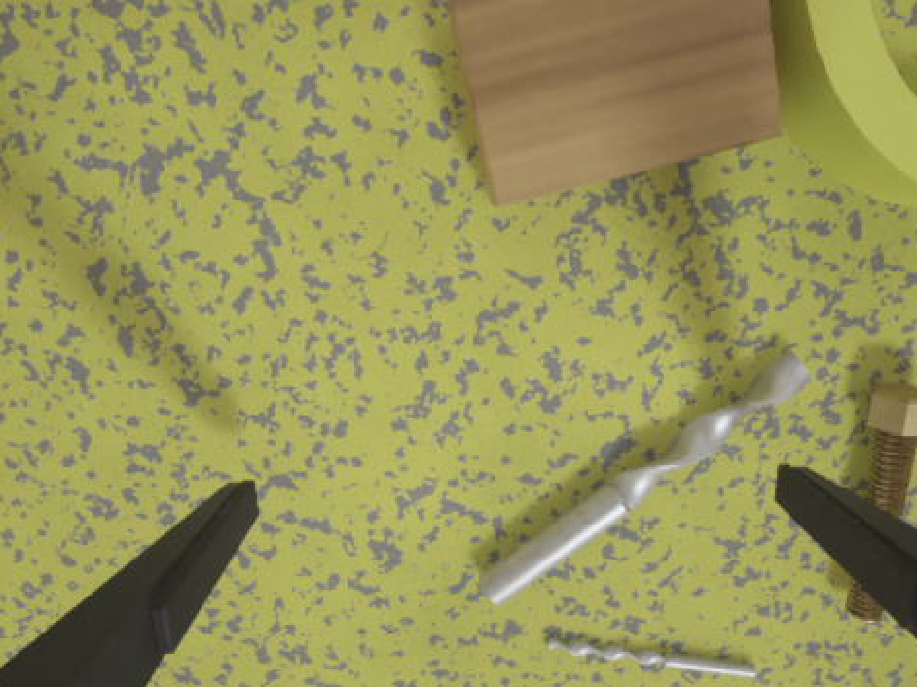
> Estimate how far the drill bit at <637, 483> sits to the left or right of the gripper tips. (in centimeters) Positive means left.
-2.7
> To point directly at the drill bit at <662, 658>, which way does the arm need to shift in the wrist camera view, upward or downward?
down
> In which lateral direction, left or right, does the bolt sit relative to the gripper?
right
